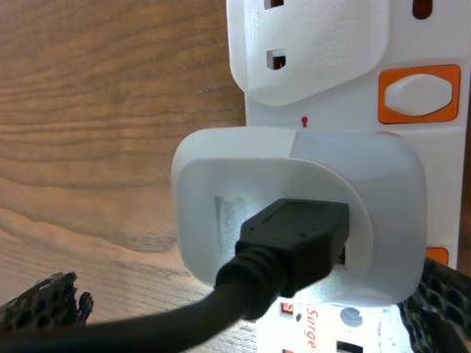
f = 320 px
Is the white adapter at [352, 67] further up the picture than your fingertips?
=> yes
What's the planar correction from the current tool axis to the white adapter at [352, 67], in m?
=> 0.038 meters to the right and 0.061 meters up
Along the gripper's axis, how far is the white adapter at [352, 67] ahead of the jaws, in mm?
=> 25 millimeters
